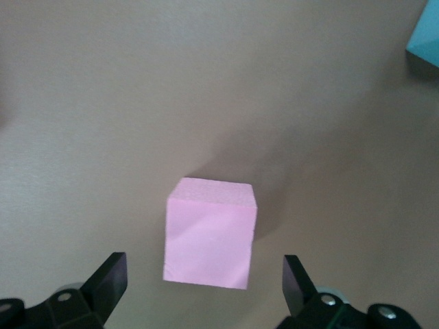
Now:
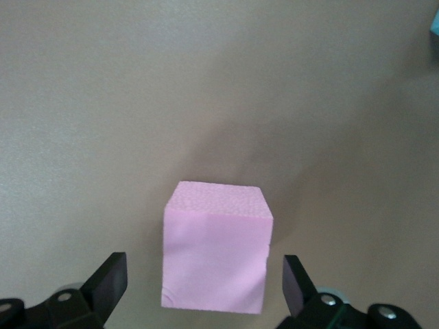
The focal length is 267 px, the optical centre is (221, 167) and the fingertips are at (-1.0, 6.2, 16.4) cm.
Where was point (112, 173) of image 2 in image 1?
[125, 169]
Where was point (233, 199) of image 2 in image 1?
[226, 192]
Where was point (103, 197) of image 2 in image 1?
[117, 189]
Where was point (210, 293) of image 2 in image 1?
[204, 269]
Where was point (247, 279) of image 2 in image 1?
[235, 258]
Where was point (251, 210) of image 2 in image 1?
[239, 201]
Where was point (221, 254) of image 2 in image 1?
[213, 237]
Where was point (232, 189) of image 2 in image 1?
[226, 185]
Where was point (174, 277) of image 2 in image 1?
[174, 255]
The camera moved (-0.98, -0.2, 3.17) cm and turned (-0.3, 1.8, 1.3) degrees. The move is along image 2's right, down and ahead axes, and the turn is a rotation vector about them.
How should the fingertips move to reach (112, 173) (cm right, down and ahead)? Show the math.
In image 1: (125, 169)
Lens distortion: small
With the camera's turn undone = (125, 169) rotated by (0.3, -1.8, -1.3) degrees = (115, 170)
Parallax in x = 115 − 112 = 3 px, too small to triangulate
Depth ≈ 19.0 cm
Right of the camera = (x − centre x) × depth ÷ focal length = (112 − 221) × 19.0 ÷ 267 = -7.8 cm
Down from the camera = (y − centre y) × depth ÷ focal length = (173 − 167) × 19.0 ÷ 267 = 0.4 cm
Offset = (right, down, depth) − fingertips = (-7.8, 0.4, 19.0) − (-1.0, 6.2, 16.4) = (-6.8, -5.8, 2.6) cm
Would the fingertips close on that exact spot? no
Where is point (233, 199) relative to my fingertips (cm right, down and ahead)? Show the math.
In image 1: (226, 192)
Lens distortion: small
With the camera's turn undone = (226, 192) rotated by (0.3, -1.8, -1.3) degrees = (218, 191)
Parallax in x = 218 − 233 = -15 px
Pixels from centre = 218 − 221 = -3 px
Depth = (focal length × move right − pixels from centre × move ahead) ÷ parallax = (267 × (-0.98) − (-3) × 3.17) ÷ (-15) = (-261.66 − (-9.51)) ÷ (-15) = -252.15 ÷ (-15) = 16.8 cm
Right of the camera = (x − centre x) × depth ÷ focal length = (233 − 221) × 16.8 ÷ 267 = 0.8 cm
Down from the camera = (y − centre y) × depth ÷ focal length = (199 − 167) × 16.8 ÷ 267 = 2.0 cm
Offset = (right, down, depth) − fingertips = (0.8, 2.0, 16.8) − (-1.0, 6.2, 16.4) = (1.8, -4.2, 0.4) cm
Would the fingertips close on that exact spot? no
